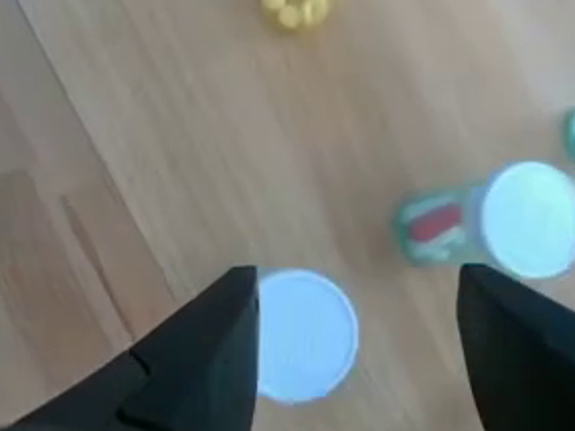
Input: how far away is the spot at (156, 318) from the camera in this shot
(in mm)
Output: 334
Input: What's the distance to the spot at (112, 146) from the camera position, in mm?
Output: 190
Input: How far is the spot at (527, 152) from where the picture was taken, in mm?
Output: 220
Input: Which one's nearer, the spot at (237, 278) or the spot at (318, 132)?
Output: spot at (237, 278)
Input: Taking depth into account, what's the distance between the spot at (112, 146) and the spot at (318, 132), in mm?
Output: 62
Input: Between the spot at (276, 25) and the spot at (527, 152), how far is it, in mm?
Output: 95
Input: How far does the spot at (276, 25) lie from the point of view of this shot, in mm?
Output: 203
